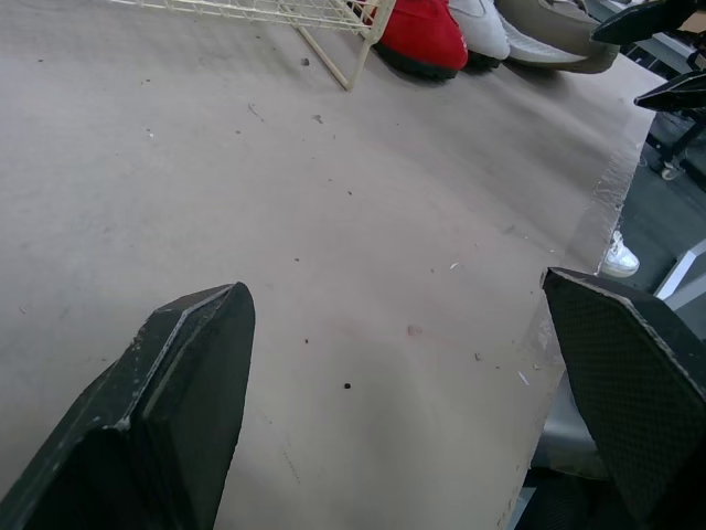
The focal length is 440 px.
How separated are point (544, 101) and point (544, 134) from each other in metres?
0.07

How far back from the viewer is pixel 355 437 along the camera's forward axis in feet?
0.40

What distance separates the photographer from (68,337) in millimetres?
114

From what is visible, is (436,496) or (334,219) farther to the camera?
(334,219)

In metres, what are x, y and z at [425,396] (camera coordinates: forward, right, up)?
(0.139, 0.022, -0.042)

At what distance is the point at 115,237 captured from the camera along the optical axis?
5.42 inches

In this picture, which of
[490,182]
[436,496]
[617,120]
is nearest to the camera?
[436,496]

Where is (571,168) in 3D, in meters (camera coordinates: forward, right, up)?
(0.296, 0.145, 0.064)

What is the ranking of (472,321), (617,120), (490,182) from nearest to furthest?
1. (472,321)
2. (490,182)
3. (617,120)

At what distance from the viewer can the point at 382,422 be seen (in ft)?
0.42

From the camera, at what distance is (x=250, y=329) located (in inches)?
3.97

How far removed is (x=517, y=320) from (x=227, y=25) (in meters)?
0.23

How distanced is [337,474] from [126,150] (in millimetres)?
137

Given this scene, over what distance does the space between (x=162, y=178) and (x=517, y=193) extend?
0.18 metres

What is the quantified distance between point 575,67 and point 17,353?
45.6 centimetres

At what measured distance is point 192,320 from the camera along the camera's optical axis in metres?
0.07

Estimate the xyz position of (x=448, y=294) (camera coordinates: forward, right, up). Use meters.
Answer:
(0.175, 0.036, -0.012)

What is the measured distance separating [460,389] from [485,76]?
294 mm

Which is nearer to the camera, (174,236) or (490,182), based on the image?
(174,236)

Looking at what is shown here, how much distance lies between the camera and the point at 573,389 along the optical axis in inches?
3.53

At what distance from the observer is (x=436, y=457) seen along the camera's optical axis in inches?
5.01

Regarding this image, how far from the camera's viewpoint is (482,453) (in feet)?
0.44

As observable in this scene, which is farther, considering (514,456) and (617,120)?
(617,120)
